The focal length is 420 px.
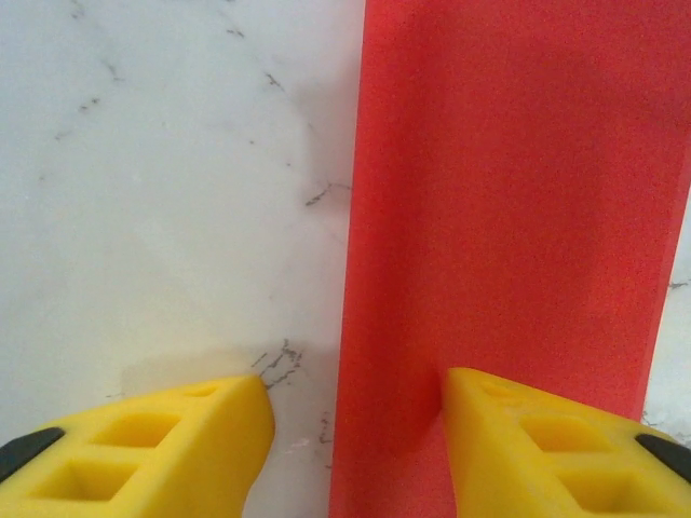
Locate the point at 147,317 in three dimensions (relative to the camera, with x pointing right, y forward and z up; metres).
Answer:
(-0.037, 0.080, -0.011)

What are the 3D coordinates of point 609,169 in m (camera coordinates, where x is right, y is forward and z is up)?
(0.063, 0.099, 0.021)

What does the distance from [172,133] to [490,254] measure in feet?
0.227

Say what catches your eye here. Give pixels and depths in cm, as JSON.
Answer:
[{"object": "paper", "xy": [507, 239], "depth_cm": 9.4}]

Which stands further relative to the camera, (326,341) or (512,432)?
(326,341)

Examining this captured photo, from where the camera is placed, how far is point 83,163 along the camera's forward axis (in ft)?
0.236

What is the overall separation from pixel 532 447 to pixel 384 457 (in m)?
0.043

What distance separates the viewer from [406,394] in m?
0.094

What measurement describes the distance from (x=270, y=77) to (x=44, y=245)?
5.0cm

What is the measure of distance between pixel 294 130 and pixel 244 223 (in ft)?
0.066

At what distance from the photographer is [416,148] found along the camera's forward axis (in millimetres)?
84

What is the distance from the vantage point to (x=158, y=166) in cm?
7.5

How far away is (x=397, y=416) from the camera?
9.4 centimetres

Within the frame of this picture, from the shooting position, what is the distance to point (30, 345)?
0.075m

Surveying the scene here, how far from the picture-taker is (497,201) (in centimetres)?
9.2

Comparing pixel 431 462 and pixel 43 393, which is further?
pixel 431 462

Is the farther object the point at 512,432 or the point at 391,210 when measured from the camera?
the point at 391,210

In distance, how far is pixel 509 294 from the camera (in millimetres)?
97
